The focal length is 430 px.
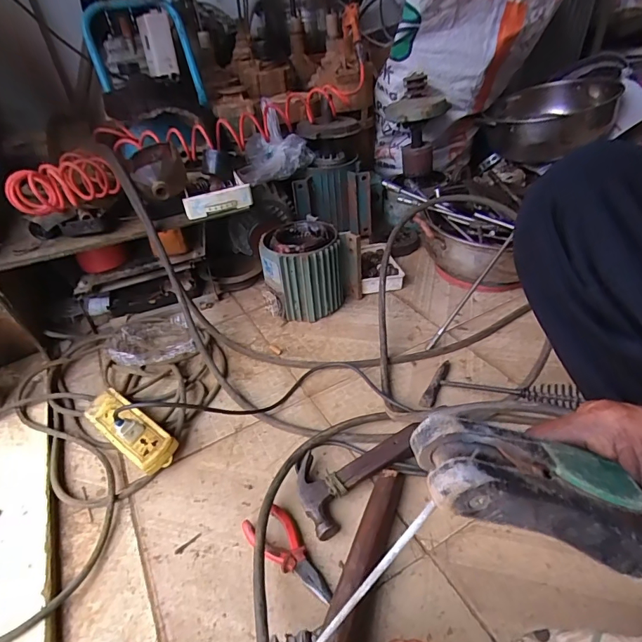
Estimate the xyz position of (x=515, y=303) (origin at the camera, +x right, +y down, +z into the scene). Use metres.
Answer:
(0.388, -0.034, 0.849)

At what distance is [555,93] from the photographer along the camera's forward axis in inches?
46.81

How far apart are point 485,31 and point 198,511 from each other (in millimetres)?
1152

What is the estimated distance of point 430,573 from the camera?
0.48m

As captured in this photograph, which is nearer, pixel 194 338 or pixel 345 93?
pixel 194 338

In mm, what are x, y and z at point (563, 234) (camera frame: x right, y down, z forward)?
(198, -71, 349)

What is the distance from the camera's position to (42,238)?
0.81 m

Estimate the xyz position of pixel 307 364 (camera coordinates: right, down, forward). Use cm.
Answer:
(-2.5, 7.7, 76.5)

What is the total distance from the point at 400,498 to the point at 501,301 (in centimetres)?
48.9

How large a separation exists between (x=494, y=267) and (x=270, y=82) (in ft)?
2.81

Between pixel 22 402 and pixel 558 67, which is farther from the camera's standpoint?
pixel 558 67

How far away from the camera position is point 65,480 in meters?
0.63

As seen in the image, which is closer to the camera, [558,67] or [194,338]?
[194,338]

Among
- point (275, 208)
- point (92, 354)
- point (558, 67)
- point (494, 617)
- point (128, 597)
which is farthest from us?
point (558, 67)

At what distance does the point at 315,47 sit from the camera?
57.54 inches

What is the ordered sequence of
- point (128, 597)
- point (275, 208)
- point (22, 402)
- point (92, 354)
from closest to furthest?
point (128, 597), point (22, 402), point (92, 354), point (275, 208)

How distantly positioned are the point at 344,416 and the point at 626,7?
144.8cm

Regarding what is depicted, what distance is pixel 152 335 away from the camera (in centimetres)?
85.9

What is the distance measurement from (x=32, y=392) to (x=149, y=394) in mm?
238

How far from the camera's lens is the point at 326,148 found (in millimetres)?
1029

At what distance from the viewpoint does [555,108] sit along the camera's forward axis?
1173 millimetres

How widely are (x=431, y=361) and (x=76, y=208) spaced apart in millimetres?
731

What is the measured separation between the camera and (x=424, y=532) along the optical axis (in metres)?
0.52
